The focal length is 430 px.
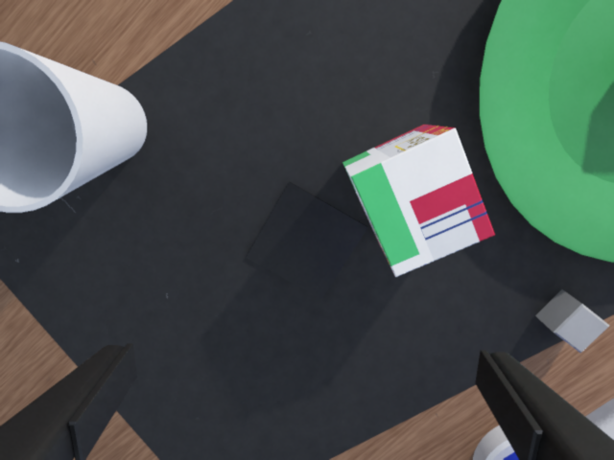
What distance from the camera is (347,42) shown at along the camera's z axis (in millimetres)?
297

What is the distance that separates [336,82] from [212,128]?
95 millimetres

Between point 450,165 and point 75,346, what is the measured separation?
331mm

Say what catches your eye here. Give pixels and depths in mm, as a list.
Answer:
- block (572, 321): 319 mm
- cup (51, 129): 290 mm
- box (419, 196): 252 mm

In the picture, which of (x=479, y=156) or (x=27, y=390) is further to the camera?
(x=27, y=390)

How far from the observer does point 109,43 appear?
11.79 inches

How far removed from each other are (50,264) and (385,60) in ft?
0.987

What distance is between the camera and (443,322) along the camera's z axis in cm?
35.3

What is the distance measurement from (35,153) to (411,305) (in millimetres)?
288

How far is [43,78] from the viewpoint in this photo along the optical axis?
10.09 inches

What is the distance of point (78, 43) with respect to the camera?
0.300m

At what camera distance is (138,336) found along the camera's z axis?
1.182 ft

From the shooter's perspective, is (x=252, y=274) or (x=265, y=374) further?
(x=265, y=374)

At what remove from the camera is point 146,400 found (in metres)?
0.377

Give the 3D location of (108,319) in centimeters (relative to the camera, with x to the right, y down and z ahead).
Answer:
(-16.4, 7.4, 35.6)

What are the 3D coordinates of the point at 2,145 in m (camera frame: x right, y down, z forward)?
(-0.176, -0.049, 0.249)

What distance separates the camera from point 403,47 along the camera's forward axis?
297mm

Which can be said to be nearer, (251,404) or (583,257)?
(583,257)
